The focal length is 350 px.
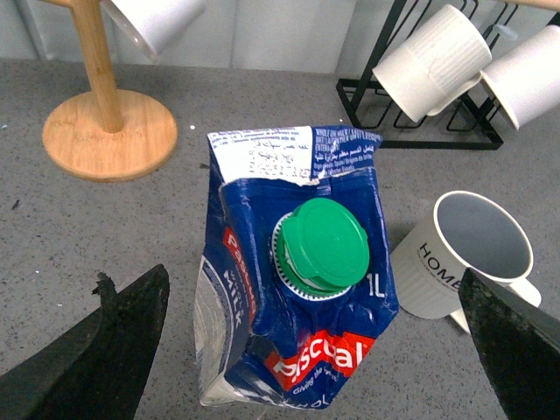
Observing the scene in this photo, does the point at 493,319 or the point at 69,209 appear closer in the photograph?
the point at 493,319

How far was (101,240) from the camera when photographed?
0.30m

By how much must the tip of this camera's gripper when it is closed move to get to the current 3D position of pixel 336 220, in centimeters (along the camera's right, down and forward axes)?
(0.8, -1.7, 1.1)

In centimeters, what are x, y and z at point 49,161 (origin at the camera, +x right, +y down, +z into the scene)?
(-22.4, -5.3, 33.7)

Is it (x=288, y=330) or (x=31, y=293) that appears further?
(x=31, y=293)

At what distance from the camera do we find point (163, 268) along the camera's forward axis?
9.8 centimetres

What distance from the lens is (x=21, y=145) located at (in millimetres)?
341

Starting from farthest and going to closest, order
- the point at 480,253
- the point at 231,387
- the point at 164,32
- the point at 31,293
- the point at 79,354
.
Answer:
the point at 480,253 → the point at 164,32 → the point at 31,293 → the point at 231,387 → the point at 79,354

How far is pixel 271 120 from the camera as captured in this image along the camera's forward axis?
44.4cm

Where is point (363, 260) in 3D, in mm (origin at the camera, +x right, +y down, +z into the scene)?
(27, 14, 113)

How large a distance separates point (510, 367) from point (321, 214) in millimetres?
62

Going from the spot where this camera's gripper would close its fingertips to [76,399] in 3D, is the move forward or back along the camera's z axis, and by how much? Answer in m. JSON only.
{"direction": "back", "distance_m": 0.039}

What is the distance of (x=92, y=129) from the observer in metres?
0.36

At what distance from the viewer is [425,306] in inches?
11.87

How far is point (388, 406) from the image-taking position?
270 millimetres

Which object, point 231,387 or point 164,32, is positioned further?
point 164,32

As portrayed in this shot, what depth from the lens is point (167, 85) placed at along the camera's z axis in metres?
0.44

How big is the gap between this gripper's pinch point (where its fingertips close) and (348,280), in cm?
1.2

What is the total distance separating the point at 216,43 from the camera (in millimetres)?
457

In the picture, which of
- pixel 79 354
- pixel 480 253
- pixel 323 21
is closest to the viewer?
pixel 79 354

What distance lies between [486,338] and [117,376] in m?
0.09

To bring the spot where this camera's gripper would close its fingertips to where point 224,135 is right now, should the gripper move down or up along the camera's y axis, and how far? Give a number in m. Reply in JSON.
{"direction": "up", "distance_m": 0.045}

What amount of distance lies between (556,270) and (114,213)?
47.9cm

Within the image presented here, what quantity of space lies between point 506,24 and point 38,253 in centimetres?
59.9

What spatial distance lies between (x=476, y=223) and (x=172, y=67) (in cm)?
40.7

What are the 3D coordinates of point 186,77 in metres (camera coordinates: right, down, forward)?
(-0.122, -0.182, 0.458)

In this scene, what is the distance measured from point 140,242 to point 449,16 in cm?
37.0
